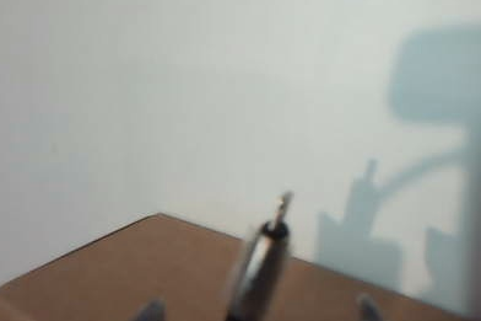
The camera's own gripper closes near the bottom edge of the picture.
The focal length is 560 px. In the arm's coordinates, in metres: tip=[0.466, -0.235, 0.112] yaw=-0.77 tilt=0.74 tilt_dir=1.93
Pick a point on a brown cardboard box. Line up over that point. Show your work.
Brown cardboard box: at (54, 315)
Spot straight below the gripper: (449, 197)
Error right in the picture ≈ -0.082 m
Error up in the picture ≈ -0.038 m
Picture right, in the arm's axes = (cos(yaw), sin(yaw)) = (cos(-0.77), sin(-0.77)) = (0.718, -0.696)
Picture up, in the arm's axes = (-sin(yaw), cos(yaw)) = (0.696, 0.718)
Move = error right × picture right + error up × picture up = -0.082 × (0.718, -0.696) + (-0.038) × (0.696, 0.718) = (-0.085, 0.030) m
New position = tip + move = (0.466, -0.235) + (-0.085, 0.030) = (0.381, -0.205) m
Distance to move = √((-0.085)² + 0.030²) = 0.090 m
Lined up already (within 0.02 m)? 0.090 ≥ 0.02, so no
